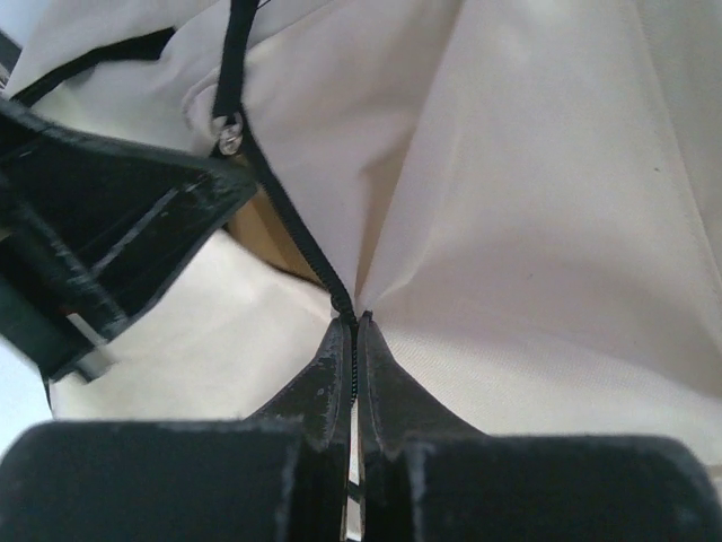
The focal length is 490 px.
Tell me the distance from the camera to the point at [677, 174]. 19.8 centimeters
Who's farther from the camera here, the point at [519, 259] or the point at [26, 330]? The point at [519, 259]
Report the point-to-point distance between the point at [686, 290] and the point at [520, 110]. 10.3 centimeters
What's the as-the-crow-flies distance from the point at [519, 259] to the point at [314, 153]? 10.1 centimeters
